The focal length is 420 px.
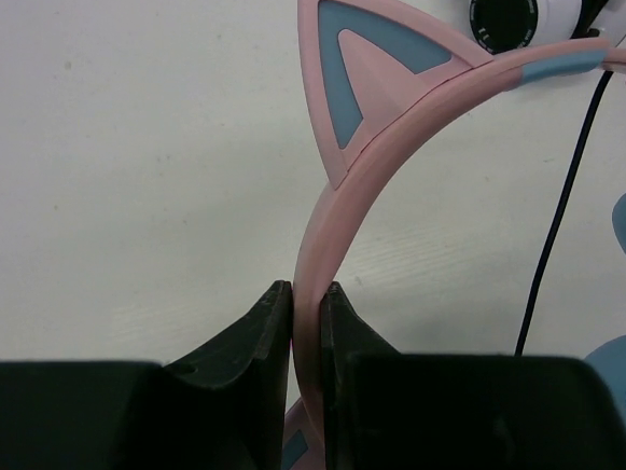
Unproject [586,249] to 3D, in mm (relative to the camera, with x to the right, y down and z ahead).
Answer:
(229, 12, 344)

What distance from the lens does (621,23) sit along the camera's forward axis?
328 mm

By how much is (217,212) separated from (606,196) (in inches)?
13.13

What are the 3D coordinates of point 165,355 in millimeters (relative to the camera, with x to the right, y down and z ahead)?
(-107, 87, 303)

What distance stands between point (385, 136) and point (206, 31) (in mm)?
338

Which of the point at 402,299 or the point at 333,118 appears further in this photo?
the point at 402,299

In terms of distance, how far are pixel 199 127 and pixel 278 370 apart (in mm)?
293

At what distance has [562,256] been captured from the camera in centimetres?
34.1

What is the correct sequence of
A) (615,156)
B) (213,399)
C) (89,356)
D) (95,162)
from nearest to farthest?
(213,399), (89,356), (95,162), (615,156)

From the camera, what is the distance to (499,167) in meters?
0.362

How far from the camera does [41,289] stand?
31.2cm

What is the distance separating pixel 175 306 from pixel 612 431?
12.27 inches

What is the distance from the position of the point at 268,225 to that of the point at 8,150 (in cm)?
21.9

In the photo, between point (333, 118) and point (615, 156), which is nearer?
point (333, 118)

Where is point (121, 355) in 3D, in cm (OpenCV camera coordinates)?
(-13.8, 8.6, 30.1)

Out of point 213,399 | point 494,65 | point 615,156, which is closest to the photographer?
point 213,399

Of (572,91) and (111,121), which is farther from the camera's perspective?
(572,91)

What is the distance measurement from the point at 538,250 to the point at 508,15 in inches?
7.61

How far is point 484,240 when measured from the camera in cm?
34.2

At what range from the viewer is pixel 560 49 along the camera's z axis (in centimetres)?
11.4

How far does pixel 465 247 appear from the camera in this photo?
13.35 inches

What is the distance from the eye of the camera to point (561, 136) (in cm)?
37.5

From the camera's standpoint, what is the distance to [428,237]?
0.340 m
